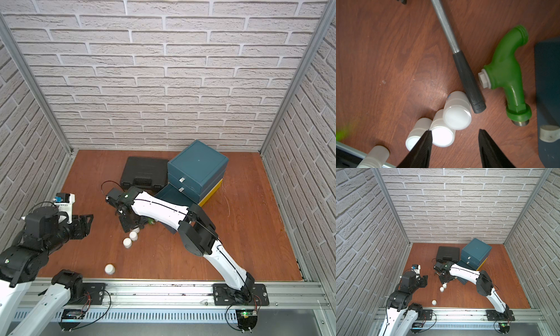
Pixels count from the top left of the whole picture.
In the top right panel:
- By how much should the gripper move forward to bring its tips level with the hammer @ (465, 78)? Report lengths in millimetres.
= 43
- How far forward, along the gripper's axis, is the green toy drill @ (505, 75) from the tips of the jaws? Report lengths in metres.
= 0.033
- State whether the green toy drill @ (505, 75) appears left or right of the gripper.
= right
